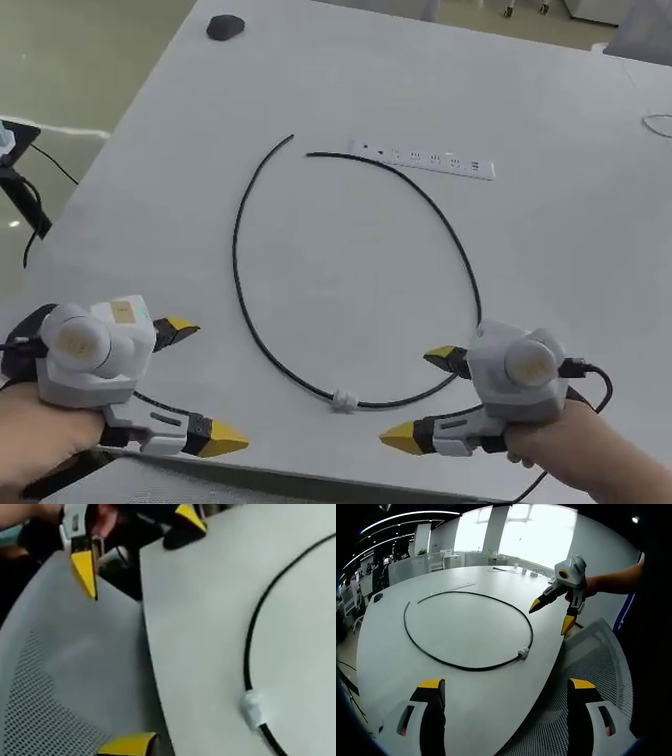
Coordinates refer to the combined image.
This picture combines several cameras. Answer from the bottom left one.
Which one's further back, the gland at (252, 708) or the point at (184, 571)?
Measured from the camera, the farther of the gland at (252, 708) and the point at (184, 571) is the point at (184, 571).
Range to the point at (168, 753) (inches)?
The distance from the camera to the point at (168, 753) comes out to 9.0 inches.
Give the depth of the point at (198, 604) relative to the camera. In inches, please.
The z-distance from the camera to the point at (198, 604) is 13.2 inches.
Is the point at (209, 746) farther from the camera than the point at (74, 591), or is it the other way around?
Out of the point at (209, 746) and the point at (74, 591), the one further from the camera is the point at (74, 591).
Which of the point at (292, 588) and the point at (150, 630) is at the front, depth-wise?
Comparing how far the point at (292, 588) and the point at (150, 630) are from the camera, the nearer is the point at (292, 588).
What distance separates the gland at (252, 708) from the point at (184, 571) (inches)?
The gland at (252, 708) and the point at (184, 571) are 10.8 inches apart.
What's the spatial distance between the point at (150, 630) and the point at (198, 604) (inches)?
The point at (198, 604) lies at a distance from the point at (150, 630) of about 3.0 inches.
